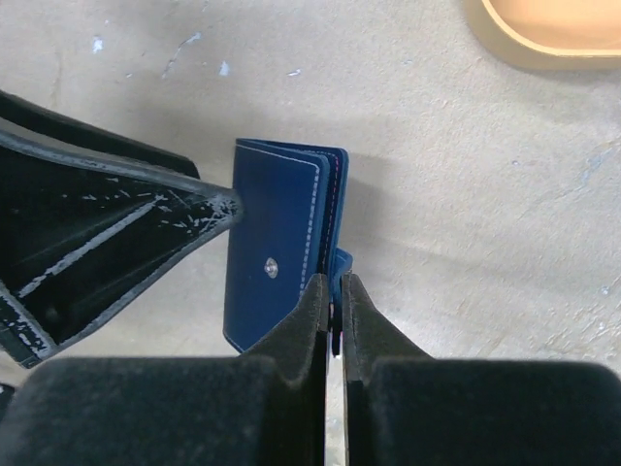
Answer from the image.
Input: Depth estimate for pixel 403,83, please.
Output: 20.2cm
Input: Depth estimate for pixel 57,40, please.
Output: 23.5cm
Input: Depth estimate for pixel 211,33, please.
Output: 21.7cm
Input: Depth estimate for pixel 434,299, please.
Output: 22.0cm
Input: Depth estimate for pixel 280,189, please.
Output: 17.9cm
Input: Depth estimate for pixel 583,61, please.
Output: 15.6cm
